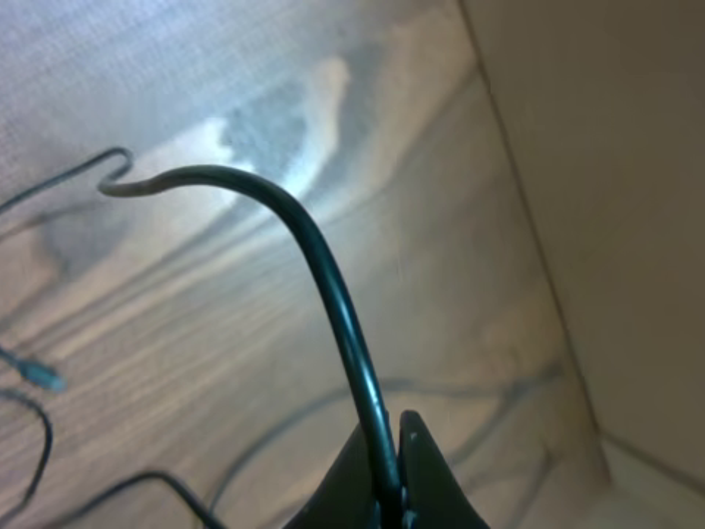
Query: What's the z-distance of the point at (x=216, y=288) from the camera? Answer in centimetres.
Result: 33.3 centimetres
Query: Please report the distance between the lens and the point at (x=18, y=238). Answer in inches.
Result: 11.0 inches
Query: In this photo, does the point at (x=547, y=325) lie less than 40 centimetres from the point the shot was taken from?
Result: Nope
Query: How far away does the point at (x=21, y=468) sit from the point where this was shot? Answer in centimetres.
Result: 30.3 centimetres
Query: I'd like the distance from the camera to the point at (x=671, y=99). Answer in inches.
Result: 10.4 inches
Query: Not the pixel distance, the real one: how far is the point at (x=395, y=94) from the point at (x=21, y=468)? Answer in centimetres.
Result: 34.8 centimetres
